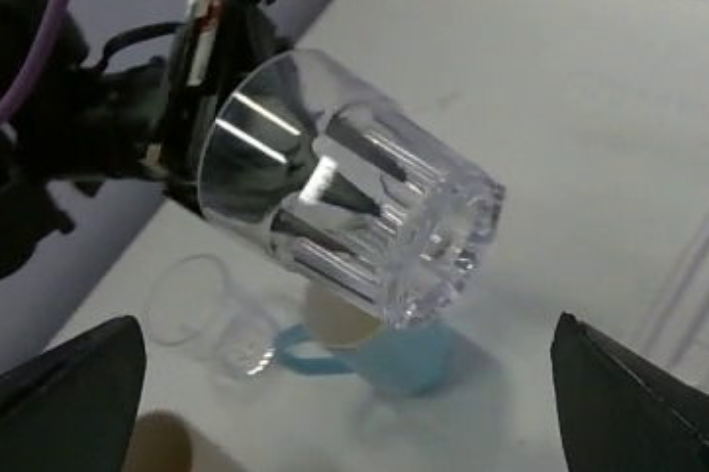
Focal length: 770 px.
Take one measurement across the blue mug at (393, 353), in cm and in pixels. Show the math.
Physical size ≈ 12.5 cm
Edge pixels: (292, 325), (450, 369)
Size in pixels = √((450 − 292)² + (369 − 325)²) = 164 px
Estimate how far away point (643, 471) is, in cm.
9.7
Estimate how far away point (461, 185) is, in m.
0.278
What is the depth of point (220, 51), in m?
0.360
